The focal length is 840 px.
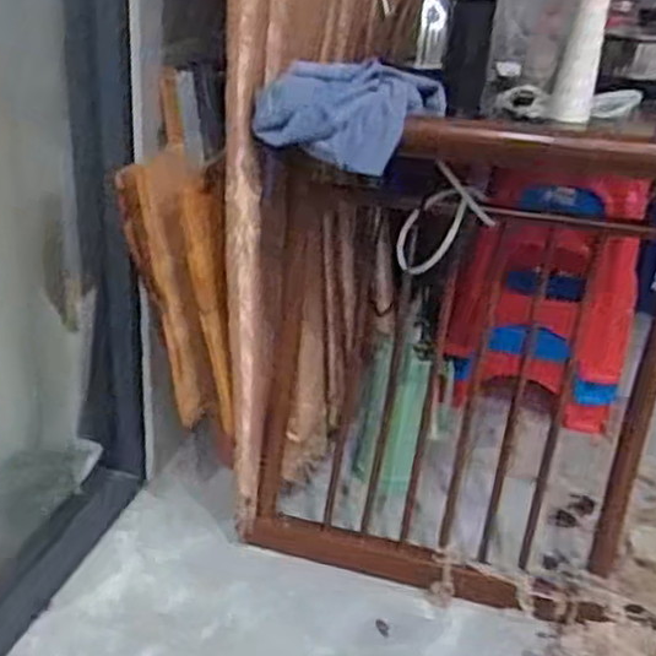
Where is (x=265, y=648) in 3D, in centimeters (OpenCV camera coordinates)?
(-9.1, 46.3, 116.2)

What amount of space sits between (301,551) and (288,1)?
787 millimetres

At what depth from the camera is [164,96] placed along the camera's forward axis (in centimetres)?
126.3

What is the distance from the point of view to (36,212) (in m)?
1.249

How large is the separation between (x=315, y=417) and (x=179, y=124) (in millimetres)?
514

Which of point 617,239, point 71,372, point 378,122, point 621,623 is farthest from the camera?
point 617,239

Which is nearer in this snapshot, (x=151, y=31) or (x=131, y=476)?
(x=151, y=31)

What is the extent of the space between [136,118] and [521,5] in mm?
561

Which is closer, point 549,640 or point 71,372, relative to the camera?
point 549,640

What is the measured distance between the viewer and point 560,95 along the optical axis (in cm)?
106.8

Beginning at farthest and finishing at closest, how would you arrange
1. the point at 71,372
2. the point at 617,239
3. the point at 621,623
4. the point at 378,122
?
the point at 617,239, the point at 71,372, the point at 621,623, the point at 378,122

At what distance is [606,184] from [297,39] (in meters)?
0.587

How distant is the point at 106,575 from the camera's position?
4.052 ft

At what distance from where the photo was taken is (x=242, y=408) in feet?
4.031

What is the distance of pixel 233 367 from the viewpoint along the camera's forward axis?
1.212 meters

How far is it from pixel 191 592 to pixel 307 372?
1.341ft

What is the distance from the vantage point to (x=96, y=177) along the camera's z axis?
1260 millimetres

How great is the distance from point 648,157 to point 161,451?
3.104 feet

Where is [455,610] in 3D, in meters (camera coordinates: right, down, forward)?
(0.184, 0.415, 1.215)

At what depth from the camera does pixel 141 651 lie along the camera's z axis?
112.9 cm

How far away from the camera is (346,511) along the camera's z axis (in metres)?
1.379

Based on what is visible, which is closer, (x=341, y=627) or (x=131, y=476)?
(x=341, y=627)

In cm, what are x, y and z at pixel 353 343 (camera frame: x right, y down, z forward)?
(3.8, 3.2, 143.8)
